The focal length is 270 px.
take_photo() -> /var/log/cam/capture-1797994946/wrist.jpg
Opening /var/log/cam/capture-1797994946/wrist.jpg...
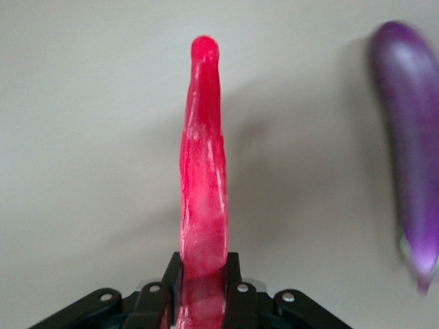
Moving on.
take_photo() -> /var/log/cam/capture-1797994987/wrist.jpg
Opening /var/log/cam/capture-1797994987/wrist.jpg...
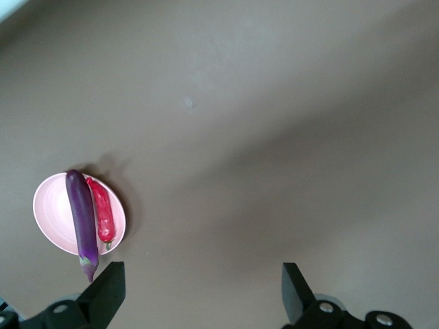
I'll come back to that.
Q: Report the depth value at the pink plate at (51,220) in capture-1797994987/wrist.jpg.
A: ~573 millimeters
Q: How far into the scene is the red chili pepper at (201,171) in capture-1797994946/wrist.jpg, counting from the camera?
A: ~127 millimeters
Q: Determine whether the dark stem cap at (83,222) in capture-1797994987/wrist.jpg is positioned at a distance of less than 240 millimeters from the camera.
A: no
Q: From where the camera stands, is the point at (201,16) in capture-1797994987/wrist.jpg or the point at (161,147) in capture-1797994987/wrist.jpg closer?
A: the point at (201,16) in capture-1797994987/wrist.jpg
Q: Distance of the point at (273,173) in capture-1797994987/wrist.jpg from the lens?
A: ~514 millimeters
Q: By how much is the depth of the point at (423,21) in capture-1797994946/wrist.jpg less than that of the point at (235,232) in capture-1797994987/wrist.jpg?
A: 351 millimeters
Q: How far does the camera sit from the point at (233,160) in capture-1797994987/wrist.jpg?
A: ~512 millimeters
